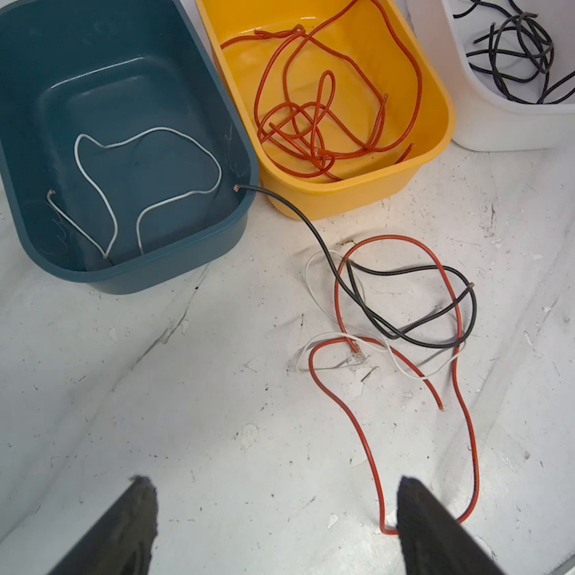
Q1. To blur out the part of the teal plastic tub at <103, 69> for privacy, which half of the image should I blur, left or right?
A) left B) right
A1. A) left

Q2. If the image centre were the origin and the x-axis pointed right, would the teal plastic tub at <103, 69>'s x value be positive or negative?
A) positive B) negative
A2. B) negative

